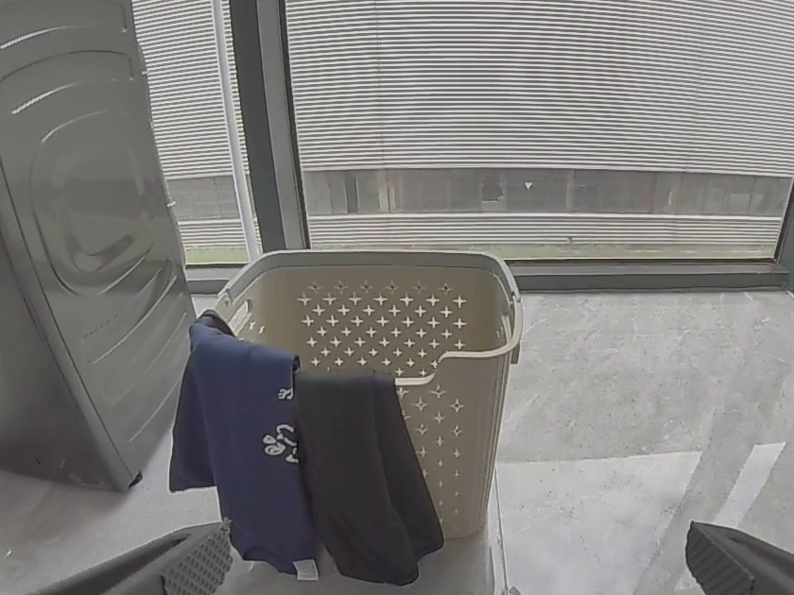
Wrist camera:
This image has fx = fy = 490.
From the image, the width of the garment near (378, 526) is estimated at 13 centimetres.
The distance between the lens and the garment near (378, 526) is 53 centimetres.
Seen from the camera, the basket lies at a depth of 76 centimetres.
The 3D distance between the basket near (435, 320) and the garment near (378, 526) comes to 32 centimetres.
